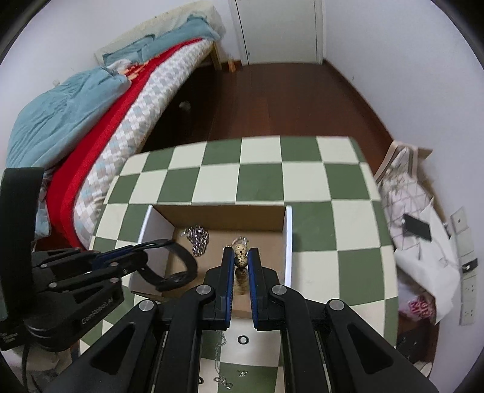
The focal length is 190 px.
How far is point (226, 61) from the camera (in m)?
1.586
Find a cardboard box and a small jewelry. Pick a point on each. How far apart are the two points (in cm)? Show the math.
Cardboard box: at (266, 225), depth: about 23.8 cm
Small jewelry: at (197, 235), depth: about 26.1 cm
Offset across the image: about 9.6 cm
Depth offset = 26.1 - 23.8 = 2.3 cm
Distance = sqrt(offset across the image^2 + depth offset^2) = sqrt(9.6^2 + 2.3^2) = 9.9 cm
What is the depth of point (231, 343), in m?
0.187
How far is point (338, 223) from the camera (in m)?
0.241
